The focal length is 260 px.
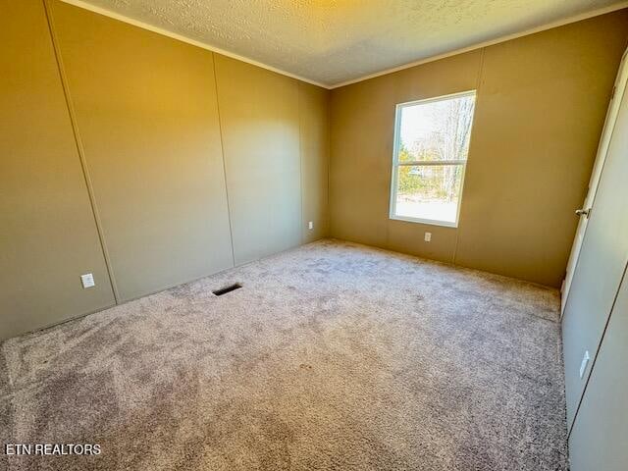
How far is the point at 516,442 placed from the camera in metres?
1.19

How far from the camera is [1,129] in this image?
1748 millimetres

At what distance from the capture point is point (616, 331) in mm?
954

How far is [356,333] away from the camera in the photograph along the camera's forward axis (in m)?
2.00

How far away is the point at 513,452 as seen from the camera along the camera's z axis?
115cm

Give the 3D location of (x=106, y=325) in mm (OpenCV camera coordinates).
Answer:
(-1727, 747, 2127)

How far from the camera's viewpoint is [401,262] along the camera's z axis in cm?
338

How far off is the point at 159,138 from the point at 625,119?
3.48 metres

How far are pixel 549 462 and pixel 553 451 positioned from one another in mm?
70

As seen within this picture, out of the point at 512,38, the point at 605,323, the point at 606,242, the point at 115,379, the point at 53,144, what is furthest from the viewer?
the point at 512,38

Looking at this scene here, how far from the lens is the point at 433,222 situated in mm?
3379

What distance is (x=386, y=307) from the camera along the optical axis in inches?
92.7

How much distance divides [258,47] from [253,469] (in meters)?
3.38

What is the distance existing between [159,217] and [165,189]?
0.93ft

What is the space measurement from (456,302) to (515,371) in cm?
83

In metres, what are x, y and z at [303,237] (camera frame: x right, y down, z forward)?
(-0.17, 0.04, 4.19)

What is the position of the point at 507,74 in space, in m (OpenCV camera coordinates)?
(1.95, -1.63, 2.58)

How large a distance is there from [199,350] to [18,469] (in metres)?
0.88

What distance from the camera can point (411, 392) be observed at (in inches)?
58.0

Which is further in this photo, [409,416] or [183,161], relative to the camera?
[183,161]

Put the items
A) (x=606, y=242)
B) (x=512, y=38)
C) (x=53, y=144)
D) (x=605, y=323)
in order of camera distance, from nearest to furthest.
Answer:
(x=605, y=323)
(x=606, y=242)
(x=53, y=144)
(x=512, y=38)

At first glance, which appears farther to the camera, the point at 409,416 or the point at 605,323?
the point at 409,416

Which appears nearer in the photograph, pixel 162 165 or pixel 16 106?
pixel 16 106
